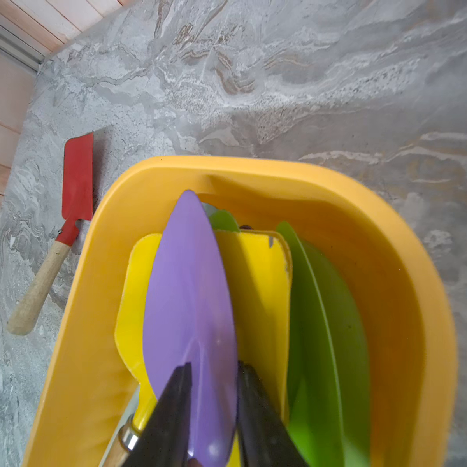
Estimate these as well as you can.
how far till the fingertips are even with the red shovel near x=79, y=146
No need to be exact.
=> Approx. 24 cm
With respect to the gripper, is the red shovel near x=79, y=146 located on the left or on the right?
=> Left
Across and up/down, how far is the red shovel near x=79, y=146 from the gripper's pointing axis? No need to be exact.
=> Left: 16 cm; up: 4 cm
